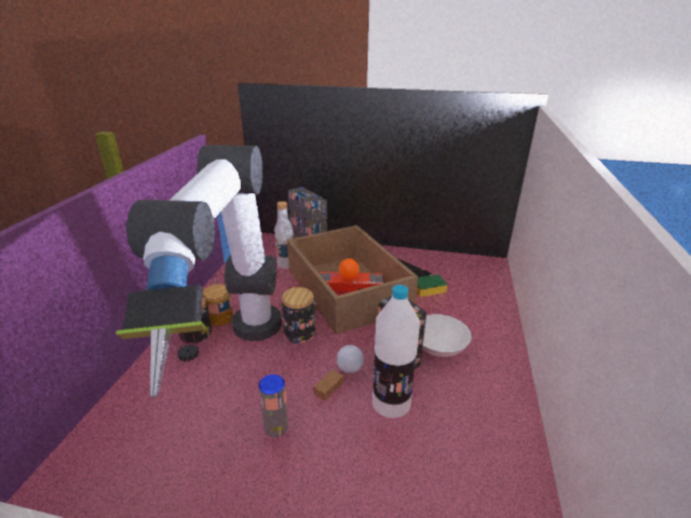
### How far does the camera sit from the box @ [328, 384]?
101.6 cm

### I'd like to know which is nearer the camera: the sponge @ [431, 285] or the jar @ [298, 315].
the jar

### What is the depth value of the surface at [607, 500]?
61.8 cm

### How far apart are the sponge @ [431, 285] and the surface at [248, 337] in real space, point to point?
57.7 cm

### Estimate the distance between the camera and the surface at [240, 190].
93.5 cm

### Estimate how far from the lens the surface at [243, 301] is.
116.0 cm

